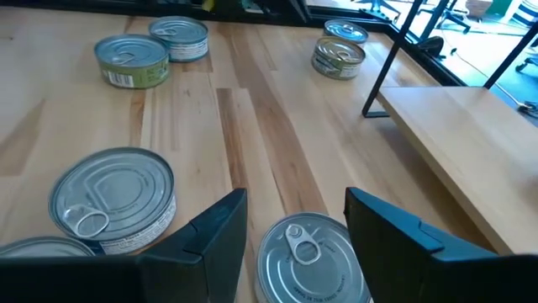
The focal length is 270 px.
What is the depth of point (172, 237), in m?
0.065
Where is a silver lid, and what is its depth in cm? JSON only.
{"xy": [129, 50], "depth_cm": 34.6}
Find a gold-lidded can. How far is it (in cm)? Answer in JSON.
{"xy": [339, 55], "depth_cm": 43.8}
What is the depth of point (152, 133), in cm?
29.8
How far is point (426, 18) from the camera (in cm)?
313.1
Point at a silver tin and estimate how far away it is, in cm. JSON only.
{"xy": [181, 32], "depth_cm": 40.4}
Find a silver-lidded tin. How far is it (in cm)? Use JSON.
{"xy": [113, 198], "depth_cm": 20.6}
